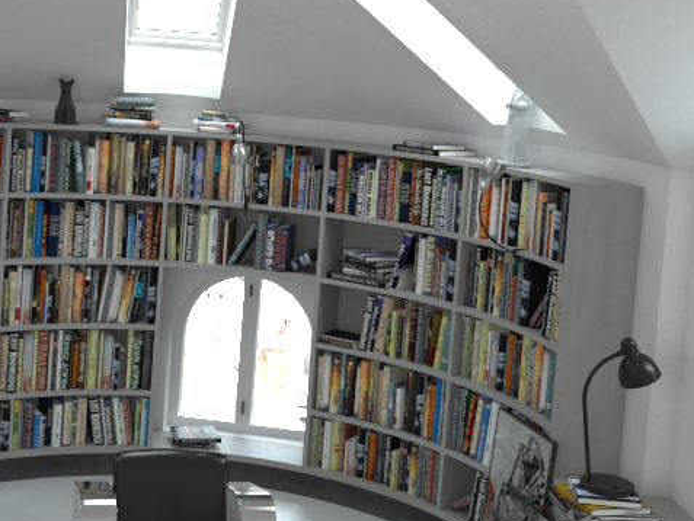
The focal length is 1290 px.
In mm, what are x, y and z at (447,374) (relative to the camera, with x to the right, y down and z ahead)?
(530, 601, 7024)

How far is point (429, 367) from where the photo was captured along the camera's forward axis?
7.17 metres

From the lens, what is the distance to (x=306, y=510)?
744 centimetres

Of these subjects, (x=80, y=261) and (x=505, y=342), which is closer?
(x=505, y=342)

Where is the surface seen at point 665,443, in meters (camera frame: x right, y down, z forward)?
(1.42, 0.81, 5.99)

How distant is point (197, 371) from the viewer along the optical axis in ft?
104

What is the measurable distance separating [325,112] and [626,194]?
7.13ft

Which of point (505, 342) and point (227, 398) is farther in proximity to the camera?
point (227, 398)

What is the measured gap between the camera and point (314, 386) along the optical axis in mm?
7588

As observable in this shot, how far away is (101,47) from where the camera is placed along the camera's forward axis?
7034 millimetres

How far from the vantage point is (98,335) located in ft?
24.8

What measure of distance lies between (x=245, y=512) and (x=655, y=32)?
8.58ft

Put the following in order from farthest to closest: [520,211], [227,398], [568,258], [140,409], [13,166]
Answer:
1. [227,398]
2. [140,409]
3. [13,166]
4. [520,211]
5. [568,258]

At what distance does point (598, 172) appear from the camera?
6487 mm

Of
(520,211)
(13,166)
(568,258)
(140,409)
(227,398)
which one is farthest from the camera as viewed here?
(227,398)

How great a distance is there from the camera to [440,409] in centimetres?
713

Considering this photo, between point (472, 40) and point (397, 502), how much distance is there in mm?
2722

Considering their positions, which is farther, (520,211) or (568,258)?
(520,211)

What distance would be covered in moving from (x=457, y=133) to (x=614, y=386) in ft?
5.92

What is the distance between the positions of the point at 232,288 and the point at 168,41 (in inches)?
962

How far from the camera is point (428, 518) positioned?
719cm

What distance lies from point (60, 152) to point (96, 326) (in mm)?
1045

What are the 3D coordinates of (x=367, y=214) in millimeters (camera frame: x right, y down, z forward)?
(113, -261, 7299)
